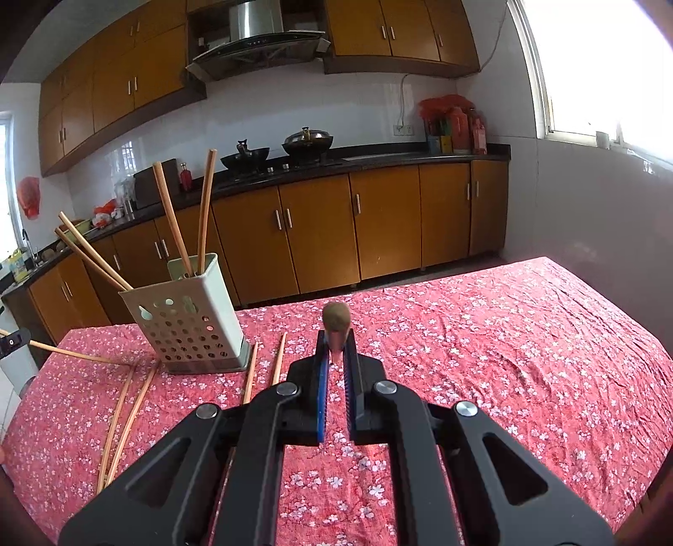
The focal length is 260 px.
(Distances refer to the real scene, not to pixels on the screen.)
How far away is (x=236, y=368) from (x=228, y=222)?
1176mm

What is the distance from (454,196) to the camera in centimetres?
146.0

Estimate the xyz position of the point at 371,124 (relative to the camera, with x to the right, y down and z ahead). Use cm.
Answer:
(26.9, -111.5, 171.8)

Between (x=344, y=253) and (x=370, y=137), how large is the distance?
968 millimetres

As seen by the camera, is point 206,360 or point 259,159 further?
point 259,159

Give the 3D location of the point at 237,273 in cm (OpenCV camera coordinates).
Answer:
(-57.6, 0.4, 144.8)

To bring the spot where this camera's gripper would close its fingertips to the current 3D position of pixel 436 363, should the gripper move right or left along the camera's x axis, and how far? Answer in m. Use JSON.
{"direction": "right", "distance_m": 0.118}

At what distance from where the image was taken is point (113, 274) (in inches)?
8.43

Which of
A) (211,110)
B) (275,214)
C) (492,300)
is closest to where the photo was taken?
(492,300)

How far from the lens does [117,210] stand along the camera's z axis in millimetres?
1494

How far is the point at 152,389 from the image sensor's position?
268 mm

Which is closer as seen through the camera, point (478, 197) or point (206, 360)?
point (206, 360)

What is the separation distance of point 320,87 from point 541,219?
177.2 centimetres

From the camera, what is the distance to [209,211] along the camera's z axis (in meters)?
1.26

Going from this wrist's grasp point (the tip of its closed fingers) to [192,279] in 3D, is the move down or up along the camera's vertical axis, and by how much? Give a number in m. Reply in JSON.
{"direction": "up", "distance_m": 0.030}

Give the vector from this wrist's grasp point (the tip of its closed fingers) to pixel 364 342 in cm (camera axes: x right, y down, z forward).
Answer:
(3.6, 5.5, 20.2)

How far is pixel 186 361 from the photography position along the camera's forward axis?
11.43 inches

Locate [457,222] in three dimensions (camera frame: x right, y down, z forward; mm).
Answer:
(788, -329, 1541)

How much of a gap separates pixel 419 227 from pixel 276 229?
2.779ft

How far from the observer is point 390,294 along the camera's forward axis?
0.43 m

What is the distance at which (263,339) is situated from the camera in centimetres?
35.8

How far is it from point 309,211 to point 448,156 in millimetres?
908

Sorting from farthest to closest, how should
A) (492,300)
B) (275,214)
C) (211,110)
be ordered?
(211,110) > (275,214) > (492,300)

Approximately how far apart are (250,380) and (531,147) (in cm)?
185.0

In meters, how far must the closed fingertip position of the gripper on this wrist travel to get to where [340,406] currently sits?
0.15

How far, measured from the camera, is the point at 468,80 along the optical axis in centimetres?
145.3
